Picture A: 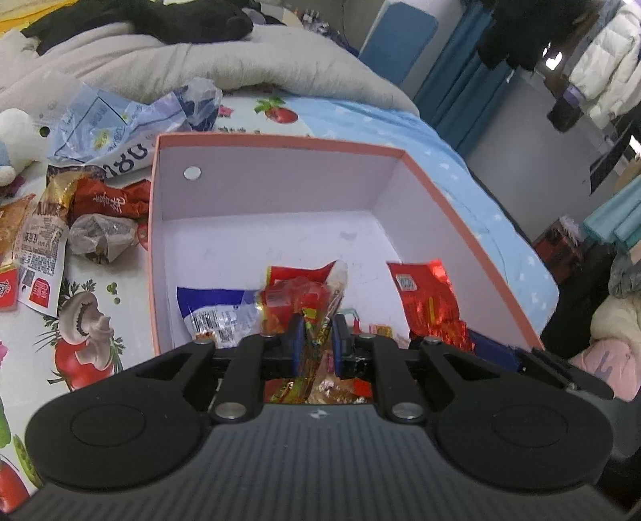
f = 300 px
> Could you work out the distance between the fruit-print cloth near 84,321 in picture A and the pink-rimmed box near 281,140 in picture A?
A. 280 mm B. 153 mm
A. 280 mm
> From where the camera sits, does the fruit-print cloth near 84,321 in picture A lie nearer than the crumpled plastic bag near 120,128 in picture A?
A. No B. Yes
B. Yes
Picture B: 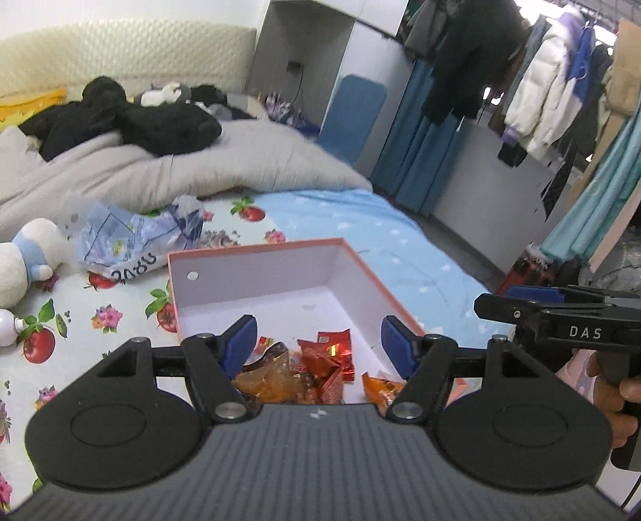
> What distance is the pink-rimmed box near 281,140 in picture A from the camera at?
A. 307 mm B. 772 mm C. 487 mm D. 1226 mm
A. 307 mm
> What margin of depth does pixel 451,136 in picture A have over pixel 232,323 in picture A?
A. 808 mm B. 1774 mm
B. 1774 mm
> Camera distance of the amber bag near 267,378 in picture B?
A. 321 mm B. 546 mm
A. 321 mm
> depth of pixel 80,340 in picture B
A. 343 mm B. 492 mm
A. 343 mm
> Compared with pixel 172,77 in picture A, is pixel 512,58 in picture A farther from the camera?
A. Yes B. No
A. Yes
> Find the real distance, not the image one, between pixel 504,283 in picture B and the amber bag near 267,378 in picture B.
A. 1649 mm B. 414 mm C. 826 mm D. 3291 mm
A. 1649 mm
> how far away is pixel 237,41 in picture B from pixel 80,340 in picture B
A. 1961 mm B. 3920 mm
A. 1961 mm
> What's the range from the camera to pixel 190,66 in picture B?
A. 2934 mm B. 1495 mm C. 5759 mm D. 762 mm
B. 1495 mm
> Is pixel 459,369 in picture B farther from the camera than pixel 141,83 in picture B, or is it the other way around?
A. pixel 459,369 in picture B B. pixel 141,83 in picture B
B. pixel 141,83 in picture B
